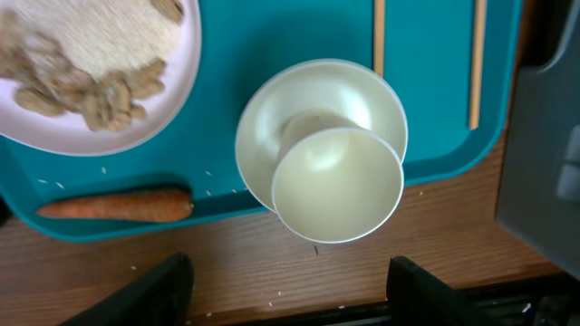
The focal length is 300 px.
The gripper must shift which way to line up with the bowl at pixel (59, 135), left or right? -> left
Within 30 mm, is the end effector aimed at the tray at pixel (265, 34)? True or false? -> false
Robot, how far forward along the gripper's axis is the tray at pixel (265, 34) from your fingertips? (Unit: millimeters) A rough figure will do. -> 163 mm
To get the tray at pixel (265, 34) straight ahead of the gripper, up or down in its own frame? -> up
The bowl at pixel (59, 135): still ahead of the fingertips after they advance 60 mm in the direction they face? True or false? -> true
